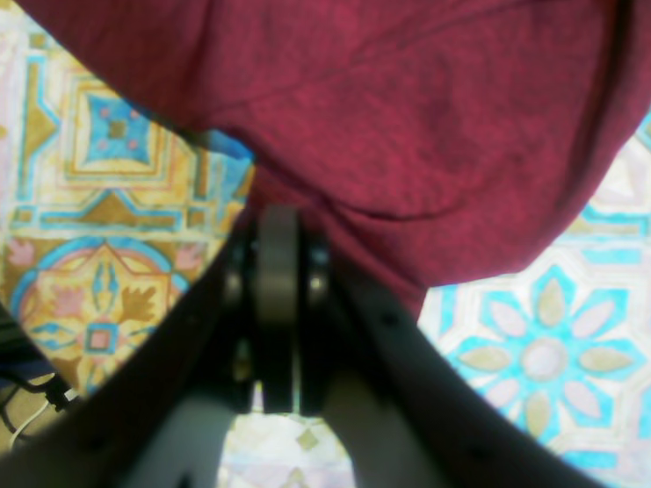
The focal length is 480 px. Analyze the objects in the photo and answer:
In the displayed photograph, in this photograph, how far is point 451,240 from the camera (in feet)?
0.612

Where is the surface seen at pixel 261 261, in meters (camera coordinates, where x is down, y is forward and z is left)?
(0.003, 0.094, 0.013)

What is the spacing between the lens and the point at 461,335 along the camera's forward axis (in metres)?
0.193

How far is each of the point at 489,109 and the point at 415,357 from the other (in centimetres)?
14.1

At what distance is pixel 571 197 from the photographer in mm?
187

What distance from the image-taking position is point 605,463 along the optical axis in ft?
0.623

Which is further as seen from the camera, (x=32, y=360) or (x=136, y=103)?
(x=32, y=360)

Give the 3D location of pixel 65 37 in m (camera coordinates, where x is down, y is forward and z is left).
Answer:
(-0.086, 0.197, 0.109)

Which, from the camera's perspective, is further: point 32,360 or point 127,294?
point 32,360

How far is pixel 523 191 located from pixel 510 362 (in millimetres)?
66

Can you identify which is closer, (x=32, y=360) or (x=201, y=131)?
(x=201, y=131)

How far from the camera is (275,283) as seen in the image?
0.301 feet

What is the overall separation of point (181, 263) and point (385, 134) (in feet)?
0.315

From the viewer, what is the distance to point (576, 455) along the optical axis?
19.0 cm

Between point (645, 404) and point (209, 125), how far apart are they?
0.200m

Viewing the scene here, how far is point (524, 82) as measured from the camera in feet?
0.621

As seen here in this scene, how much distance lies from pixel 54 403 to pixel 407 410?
3.443 ft

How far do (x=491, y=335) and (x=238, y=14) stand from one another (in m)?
0.160

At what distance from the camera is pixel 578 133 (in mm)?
189

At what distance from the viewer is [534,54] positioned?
189 mm

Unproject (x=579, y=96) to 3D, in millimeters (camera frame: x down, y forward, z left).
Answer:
(-54, 189, -93)
